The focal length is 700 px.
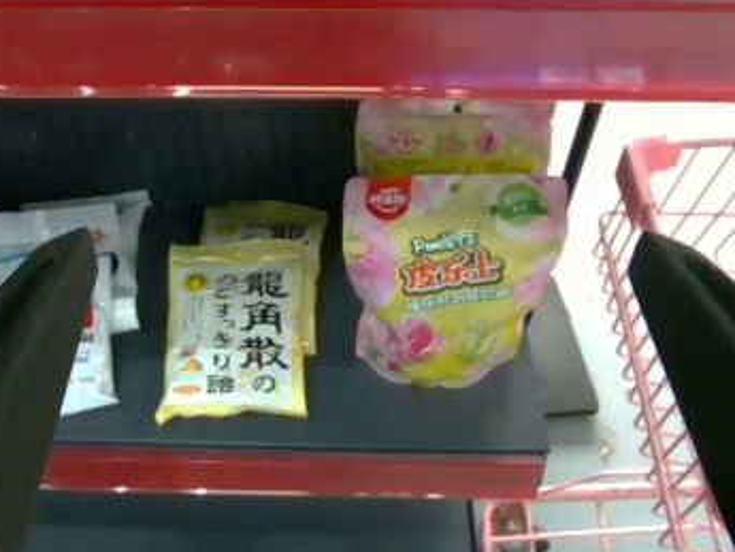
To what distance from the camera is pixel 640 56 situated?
28.1cm

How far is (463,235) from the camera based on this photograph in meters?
0.54

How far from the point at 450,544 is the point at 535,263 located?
541mm

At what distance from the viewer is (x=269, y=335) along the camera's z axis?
0.63 metres

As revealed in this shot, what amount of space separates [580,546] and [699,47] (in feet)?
3.01

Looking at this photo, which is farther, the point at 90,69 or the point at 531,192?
the point at 531,192

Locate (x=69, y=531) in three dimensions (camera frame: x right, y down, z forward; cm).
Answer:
(-40.6, 34.8, 91.6)

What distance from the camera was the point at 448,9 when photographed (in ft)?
0.88

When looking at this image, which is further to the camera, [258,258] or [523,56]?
[258,258]

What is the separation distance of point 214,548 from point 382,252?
0.58 meters

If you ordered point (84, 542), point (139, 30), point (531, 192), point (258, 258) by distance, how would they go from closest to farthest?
point (139, 30)
point (531, 192)
point (258, 258)
point (84, 542)

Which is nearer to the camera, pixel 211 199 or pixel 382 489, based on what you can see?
pixel 382 489

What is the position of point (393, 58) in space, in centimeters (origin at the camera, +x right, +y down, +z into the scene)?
(0.9, -8.5, 27.5)

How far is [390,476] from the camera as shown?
59.6cm

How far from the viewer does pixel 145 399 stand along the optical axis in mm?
601

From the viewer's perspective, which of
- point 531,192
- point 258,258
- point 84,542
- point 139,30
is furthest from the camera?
point 84,542

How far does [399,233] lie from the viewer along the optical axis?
53.3cm

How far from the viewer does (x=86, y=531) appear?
0.92 meters

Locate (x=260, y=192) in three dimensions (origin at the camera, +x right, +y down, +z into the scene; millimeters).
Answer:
(-116, -88, 740)

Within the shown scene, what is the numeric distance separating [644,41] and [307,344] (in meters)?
0.43

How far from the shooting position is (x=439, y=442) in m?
0.60

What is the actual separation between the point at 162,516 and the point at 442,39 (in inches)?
33.36

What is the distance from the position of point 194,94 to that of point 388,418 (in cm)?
39.8
